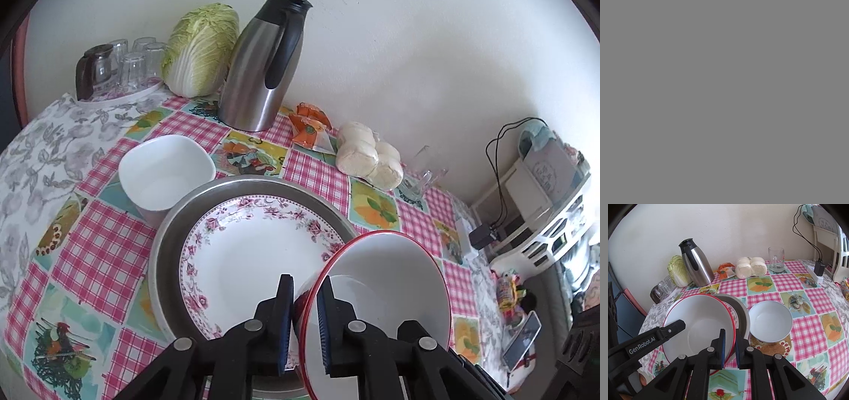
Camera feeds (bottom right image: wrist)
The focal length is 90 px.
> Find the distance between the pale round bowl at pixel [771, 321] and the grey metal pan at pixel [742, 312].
0.085 meters
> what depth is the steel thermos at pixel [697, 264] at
0.361 meters
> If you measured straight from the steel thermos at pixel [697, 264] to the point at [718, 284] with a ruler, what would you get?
0.147 meters
